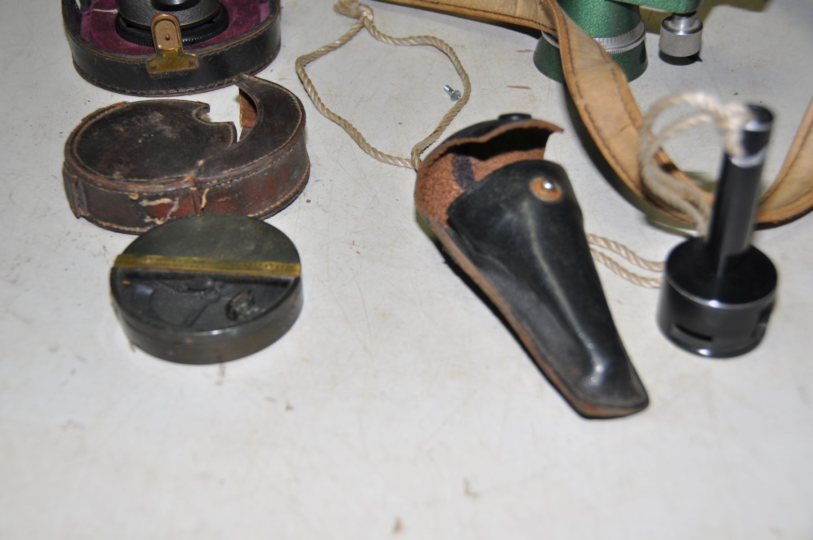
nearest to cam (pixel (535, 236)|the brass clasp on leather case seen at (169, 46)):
pixel (535, 236)
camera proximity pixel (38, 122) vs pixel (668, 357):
pixel (668, 357)
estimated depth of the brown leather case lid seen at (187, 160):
55.8 cm
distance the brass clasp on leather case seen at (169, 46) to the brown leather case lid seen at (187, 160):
8.4 cm
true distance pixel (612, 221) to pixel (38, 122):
26.5 cm
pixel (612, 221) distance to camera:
56.4 cm
